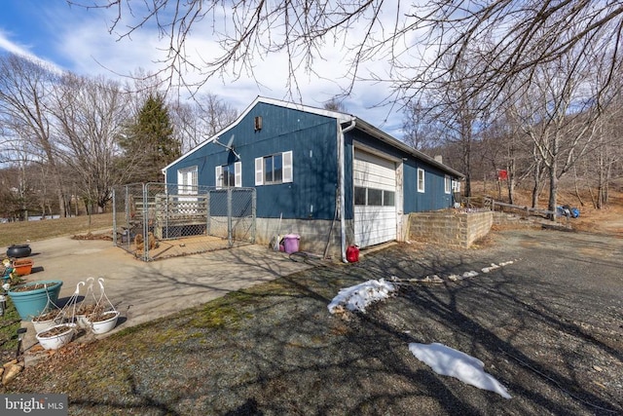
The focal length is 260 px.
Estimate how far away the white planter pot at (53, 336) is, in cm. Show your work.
Edges: (38, 343), (76, 325)
Actual span ≈ 42.7 cm
Span in pixels = √((76 - 38)² + (343 - 325)²) = 42 px
Depth = focal length × actual span / span in pixels = 260 × 42.7 / 42 = 264.3 cm
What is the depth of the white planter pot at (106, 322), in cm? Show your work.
Edges: (89, 327), (119, 317)
Actual span ≈ 35.7 cm
Span in pixels = √((119 - 89)² + (327 - 317)²) = 32 px
Depth = focal length × actual span / span in pixels = 260 × 35.7 / 32 = 290.1 cm
